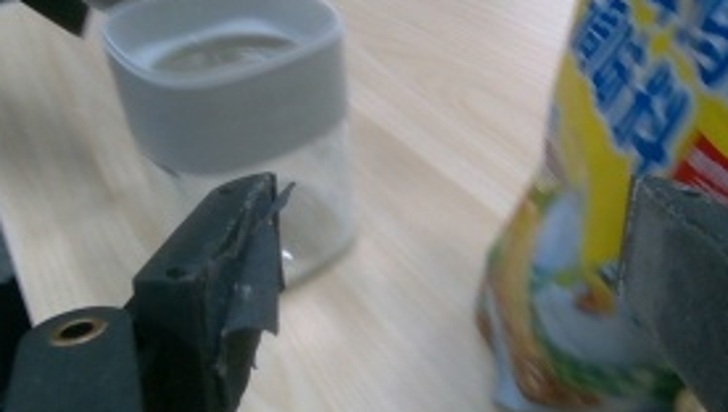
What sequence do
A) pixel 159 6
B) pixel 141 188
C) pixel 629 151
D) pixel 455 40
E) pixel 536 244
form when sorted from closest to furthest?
pixel 629 151, pixel 536 244, pixel 159 6, pixel 141 188, pixel 455 40

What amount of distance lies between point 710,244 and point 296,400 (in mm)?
161

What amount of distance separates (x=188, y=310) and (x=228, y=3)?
0.175 metres

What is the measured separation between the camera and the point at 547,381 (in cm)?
16.6

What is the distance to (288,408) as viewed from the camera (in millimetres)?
204

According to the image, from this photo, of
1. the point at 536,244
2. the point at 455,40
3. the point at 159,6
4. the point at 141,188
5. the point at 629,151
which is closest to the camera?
the point at 629,151

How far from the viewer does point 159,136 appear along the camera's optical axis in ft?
0.622

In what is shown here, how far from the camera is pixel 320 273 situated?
0.247 metres

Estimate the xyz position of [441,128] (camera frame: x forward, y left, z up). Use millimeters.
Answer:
(327, -45, 45)

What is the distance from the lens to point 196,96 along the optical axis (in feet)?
0.569

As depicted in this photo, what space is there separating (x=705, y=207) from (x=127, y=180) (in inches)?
10.95

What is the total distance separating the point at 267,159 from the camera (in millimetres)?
194

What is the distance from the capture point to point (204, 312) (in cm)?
7.1

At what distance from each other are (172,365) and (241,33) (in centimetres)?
17.1

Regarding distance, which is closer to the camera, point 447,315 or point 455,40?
point 447,315

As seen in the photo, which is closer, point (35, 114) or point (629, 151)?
point (629, 151)

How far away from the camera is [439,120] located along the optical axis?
1.094ft

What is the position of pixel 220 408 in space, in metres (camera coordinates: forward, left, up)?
(0.076, 0.018, -0.026)

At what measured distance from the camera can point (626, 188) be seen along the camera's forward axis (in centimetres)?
11.0

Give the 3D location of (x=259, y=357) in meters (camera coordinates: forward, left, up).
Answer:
(0.218, 0.038, -0.056)

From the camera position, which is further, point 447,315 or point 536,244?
point 447,315

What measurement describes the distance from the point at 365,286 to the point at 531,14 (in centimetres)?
30.0

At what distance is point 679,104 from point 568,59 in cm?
5.8
